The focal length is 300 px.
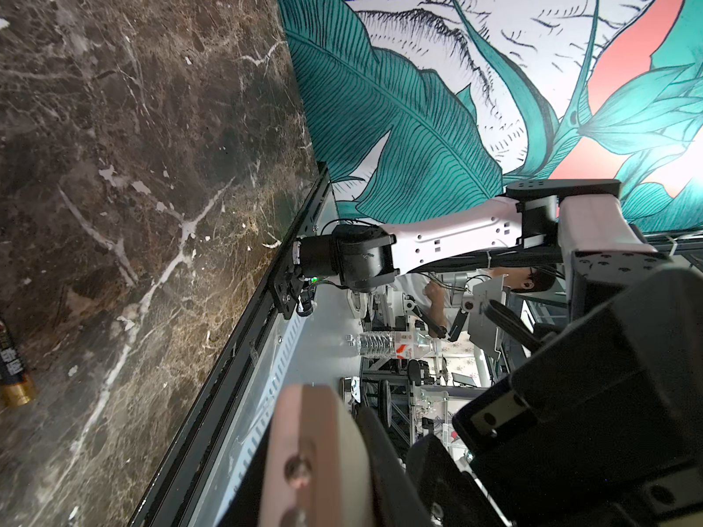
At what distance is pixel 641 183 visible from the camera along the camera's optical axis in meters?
0.655

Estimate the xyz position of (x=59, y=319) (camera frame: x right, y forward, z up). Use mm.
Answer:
(-162, 149, -29)

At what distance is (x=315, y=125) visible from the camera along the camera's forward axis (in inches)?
25.58

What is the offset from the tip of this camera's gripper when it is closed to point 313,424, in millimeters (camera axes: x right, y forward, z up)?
(2, -33, 17)

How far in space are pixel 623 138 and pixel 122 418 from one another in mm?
847

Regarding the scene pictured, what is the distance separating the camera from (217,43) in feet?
1.009

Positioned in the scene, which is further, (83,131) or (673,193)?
(673,193)

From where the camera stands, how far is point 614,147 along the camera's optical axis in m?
0.621

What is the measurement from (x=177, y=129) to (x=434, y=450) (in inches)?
11.22

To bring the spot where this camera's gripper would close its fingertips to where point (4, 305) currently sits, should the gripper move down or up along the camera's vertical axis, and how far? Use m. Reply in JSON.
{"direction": "up", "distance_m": 0.029}

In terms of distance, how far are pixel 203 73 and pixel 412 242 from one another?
311 mm

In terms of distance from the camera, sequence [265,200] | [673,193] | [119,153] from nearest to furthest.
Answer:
[119,153]
[265,200]
[673,193]

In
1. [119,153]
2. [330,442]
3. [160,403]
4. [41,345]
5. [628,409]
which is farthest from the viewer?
[160,403]

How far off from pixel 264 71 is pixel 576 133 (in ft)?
1.947

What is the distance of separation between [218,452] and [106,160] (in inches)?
7.83

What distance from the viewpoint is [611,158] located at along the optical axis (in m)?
0.634

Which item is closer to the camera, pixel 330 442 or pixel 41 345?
pixel 330 442

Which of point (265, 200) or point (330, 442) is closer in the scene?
point (330, 442)

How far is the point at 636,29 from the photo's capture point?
51.7cm

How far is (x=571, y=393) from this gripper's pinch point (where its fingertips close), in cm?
10.0

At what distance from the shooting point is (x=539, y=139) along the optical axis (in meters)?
0.625

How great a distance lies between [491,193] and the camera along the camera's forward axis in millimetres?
699

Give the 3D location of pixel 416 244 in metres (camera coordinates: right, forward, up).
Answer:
(0.087, 0.422, 0.026)

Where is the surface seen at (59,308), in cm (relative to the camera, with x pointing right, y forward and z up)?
(-16.3, 14.9, -2.3)

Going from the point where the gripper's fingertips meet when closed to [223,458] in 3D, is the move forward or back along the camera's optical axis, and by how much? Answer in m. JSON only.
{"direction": "back", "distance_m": 0.018}

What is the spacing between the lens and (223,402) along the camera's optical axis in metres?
0.278

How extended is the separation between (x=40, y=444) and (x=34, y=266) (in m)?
0.086
